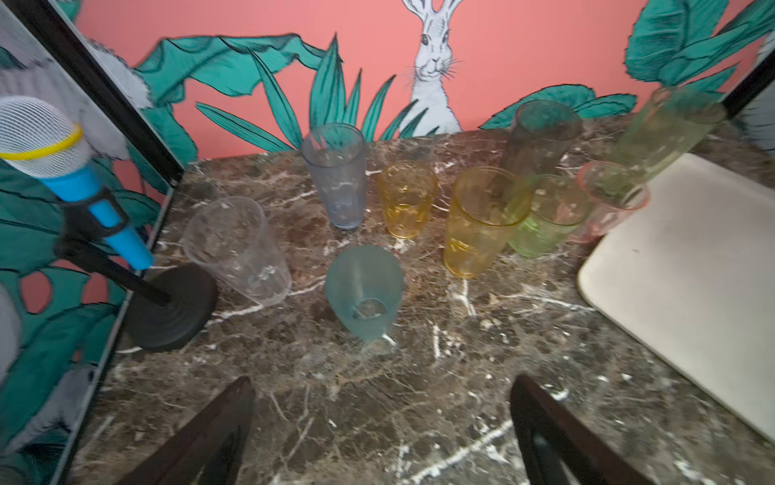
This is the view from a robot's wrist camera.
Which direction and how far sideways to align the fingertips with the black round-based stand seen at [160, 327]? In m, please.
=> 0.284 m left or so.
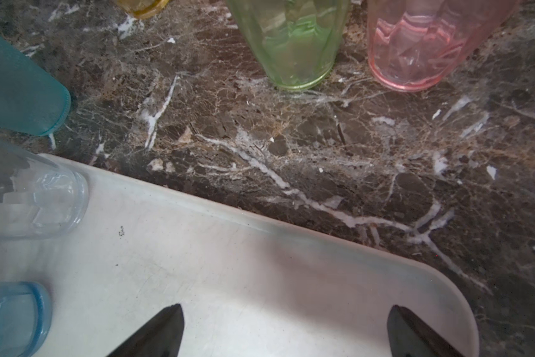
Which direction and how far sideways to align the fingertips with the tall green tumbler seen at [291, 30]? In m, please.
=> 0.006 m right or so.
